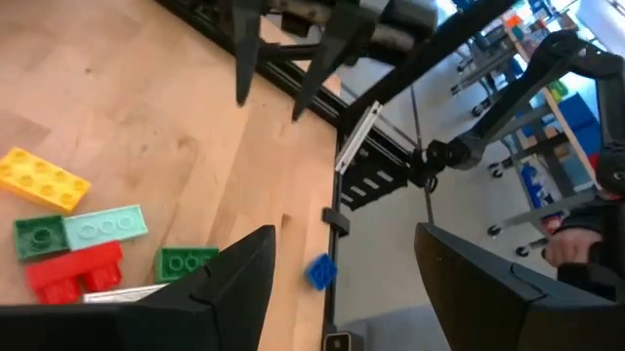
1. If a box is put right beside the blue brick seen at (322,271) on its left-hand side in the picture, is it horizontally closer to the green two-stud brick seen at (40,234) than the blue brick seen at (322,271) is?
yes
2. A vertical line sweeps across the photo from right to left. Which does it reach last, the blue brick seen at (322,271) or the small yellow brick seen at (33,178)?
the small yellow brick
3. Say the green two-stud brick seen at (40,234) is blown leftward. Does it drift toward the edge or the middle of the image?
the edge
4. Is the small yellow brick seen at (33,178) in the direction the gripper goes when it moves left in the camera image?
yes
5. Suppose a cable pulls the blue brick seen at (322,271) and the small yellow brick seen at (33,178) toward the lens at the same speed. Does the small yellow brick seen at (33,178) arrive first?
yes
